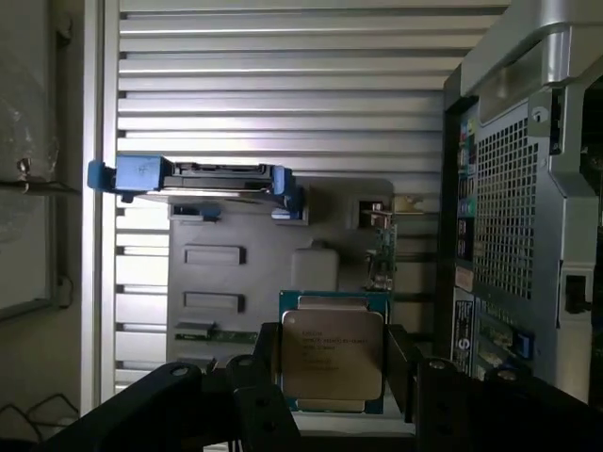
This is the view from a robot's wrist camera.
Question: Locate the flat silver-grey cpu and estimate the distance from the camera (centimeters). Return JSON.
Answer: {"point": [332, 353], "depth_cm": 13.7}

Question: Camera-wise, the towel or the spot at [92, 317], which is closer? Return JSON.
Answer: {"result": null}

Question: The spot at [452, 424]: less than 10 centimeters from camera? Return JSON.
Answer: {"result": true}

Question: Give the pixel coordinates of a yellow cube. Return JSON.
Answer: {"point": null}

